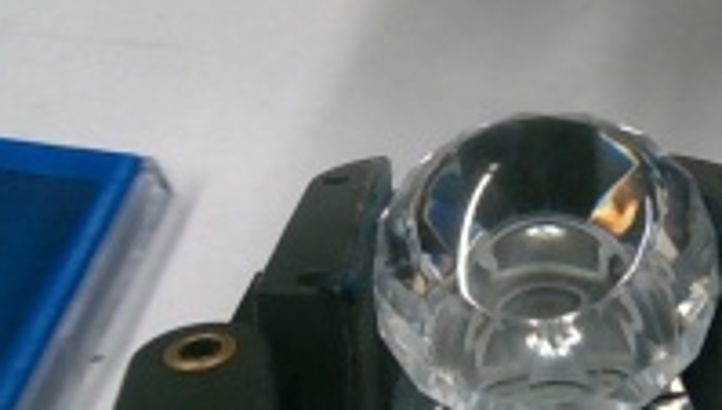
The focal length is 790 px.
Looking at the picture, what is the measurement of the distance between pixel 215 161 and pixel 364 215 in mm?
141

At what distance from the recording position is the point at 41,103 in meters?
0.249

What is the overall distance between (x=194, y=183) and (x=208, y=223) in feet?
0.048

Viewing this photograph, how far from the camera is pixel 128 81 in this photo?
24.8 centimetres

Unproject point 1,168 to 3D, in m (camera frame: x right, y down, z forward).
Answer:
(-0.089, -0.008, 0.216)

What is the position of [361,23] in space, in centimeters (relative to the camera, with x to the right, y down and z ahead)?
(0.1, -5.4, 24.5)

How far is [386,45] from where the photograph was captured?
0.238 m

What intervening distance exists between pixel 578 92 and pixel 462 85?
3.3cm

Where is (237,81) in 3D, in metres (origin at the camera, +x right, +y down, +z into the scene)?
(-0.034, -0.035, 0.240)

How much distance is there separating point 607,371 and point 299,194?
0.148m

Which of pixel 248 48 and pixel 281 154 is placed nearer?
pixel 281 154

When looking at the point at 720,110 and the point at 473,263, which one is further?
the point at 720,110

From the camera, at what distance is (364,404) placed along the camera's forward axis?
79mm

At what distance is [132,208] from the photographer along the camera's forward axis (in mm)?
204

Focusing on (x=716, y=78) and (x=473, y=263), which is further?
(x=716, y=78)

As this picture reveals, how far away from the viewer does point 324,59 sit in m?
0.239

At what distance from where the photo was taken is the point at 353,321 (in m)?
0.076

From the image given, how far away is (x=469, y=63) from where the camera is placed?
0.228 meters

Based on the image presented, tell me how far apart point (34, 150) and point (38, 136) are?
2.8cm

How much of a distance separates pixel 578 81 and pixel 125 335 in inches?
5.31

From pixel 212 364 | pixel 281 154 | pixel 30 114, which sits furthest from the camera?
pixel 30 114

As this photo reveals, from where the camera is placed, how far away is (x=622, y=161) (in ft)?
0.253

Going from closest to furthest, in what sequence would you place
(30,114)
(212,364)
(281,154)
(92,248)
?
1. (212,364)
2. (92,248)
3. (281,154)
4. (30,114)
